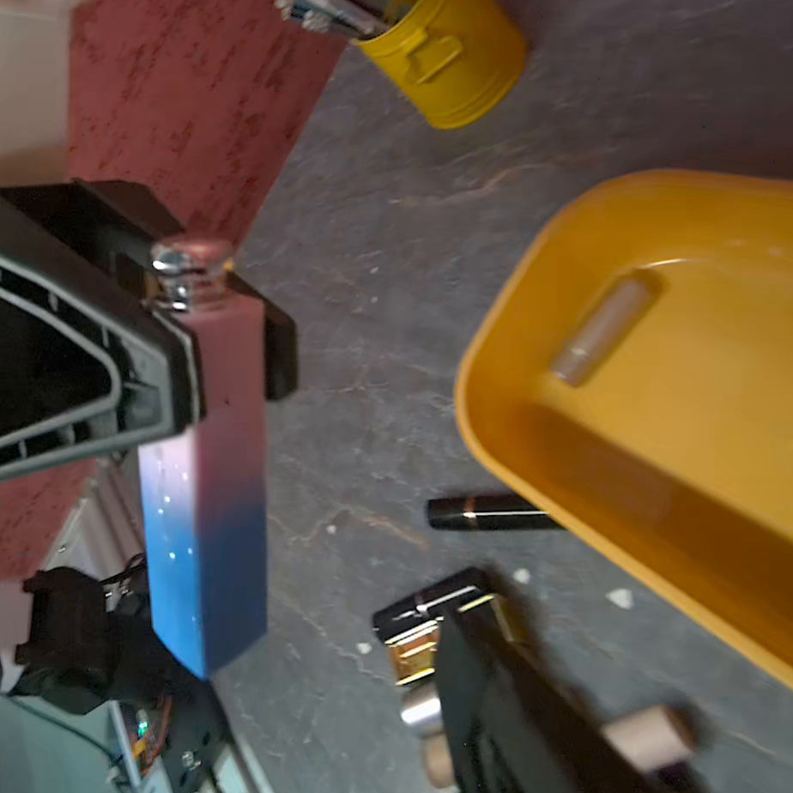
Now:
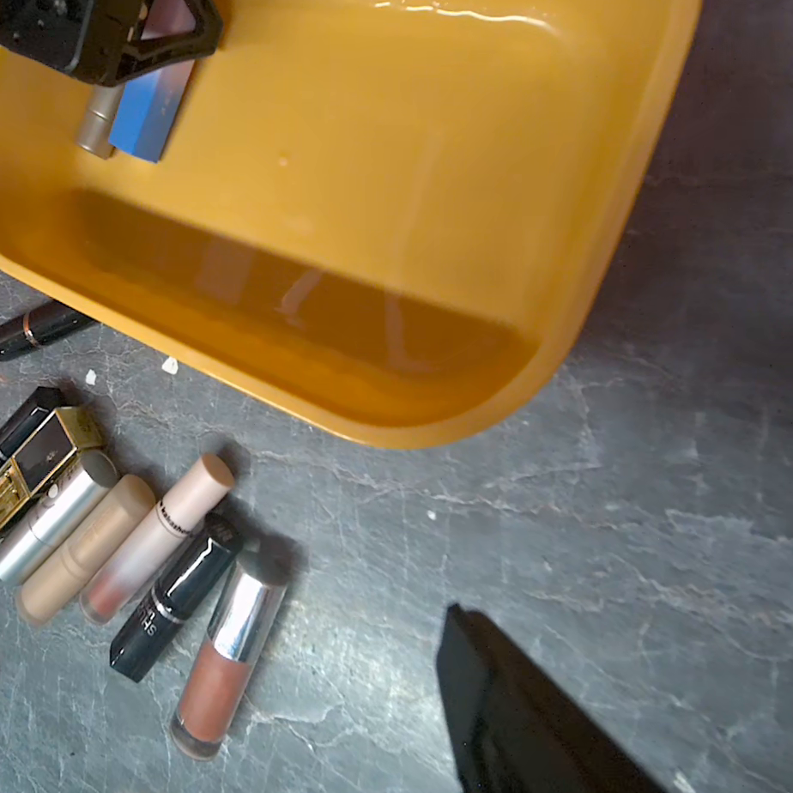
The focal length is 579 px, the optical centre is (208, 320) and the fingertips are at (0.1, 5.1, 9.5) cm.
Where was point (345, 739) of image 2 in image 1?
out of view
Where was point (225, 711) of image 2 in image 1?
out of view
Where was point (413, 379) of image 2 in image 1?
out of view
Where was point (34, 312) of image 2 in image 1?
[478, 500]
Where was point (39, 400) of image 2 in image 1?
[470, 579]
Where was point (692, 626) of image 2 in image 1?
out of view
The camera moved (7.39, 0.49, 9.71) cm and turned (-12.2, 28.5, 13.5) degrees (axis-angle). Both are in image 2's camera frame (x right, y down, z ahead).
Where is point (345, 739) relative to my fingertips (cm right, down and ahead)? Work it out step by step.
In image 1: out of view, so can't triangulate
Estimated depth ≈ 22.3 cm
Right of the camera ≈ 5.3 cm
Down from the camera ≈ 15.1 cm
Offset = (right, down, depth) − fingertips = (5.3, 15.1, 22.3) − (0.1, 5.1, 9.5) = (5.2, 10.0, 12.8) cm
Would the fingertips close on that exact spot? no
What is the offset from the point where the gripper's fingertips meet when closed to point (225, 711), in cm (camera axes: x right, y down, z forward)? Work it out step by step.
In image 1: out of view, so can't triangulate
Estimated depth ≈ 23.0 cm
Right of the camera ≈ 0.7 cm
Down from the camera ≈ 14.5 cm
Offset = (right, down, depth) − fingertips = (0.7, 14.5, 23.0) − (0.1, 5.1, 9.5) = (0.6, 9.4, 13.5) cm
Would the fingertips close on that exact spot? no
